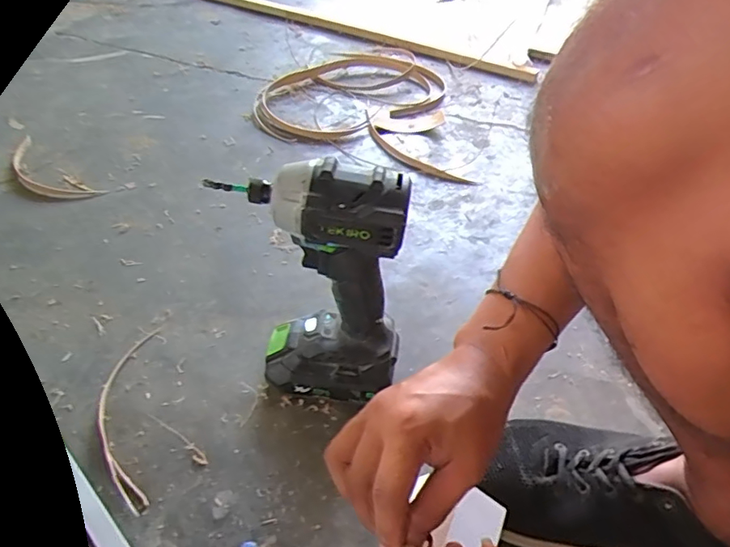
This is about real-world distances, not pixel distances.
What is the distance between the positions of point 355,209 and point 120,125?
0.674 meters

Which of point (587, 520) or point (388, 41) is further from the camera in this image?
point (388, 41)

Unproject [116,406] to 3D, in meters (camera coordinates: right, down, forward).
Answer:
(-0.234, 0.125, 0.503)

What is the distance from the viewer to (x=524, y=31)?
1.646m

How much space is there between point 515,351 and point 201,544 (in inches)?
11.42

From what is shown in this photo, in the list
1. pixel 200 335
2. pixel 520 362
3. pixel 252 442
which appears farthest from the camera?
pixel 200 335

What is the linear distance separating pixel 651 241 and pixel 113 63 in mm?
1118

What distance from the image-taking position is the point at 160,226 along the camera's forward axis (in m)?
0.694

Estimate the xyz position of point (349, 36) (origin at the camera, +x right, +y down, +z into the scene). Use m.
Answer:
(-0.036, -0.535, 1.204)

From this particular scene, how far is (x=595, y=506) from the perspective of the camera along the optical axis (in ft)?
1.318

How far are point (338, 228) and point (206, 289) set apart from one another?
0.967 ft

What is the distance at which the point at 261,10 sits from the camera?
1361 mm

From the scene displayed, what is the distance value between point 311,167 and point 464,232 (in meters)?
0.384

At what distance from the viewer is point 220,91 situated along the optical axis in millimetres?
1002

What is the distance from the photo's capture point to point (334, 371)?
0.489 meters

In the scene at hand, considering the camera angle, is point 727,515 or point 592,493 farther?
point 592,493

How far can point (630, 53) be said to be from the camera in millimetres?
162

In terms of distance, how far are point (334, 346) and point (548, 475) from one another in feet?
0.675

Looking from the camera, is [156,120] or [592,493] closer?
[592,493]

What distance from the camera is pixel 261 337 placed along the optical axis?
56.9cm

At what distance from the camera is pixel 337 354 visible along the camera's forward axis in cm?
48.1

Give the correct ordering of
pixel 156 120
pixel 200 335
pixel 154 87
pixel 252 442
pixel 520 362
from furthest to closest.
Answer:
1. pixel 154 87
2. pixel 156 120
3. pixel 200 335
4. pixel 252 442
5. pixel 520 362

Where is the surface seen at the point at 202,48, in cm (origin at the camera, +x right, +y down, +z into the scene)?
(-35.1, -48.5, 115.5)
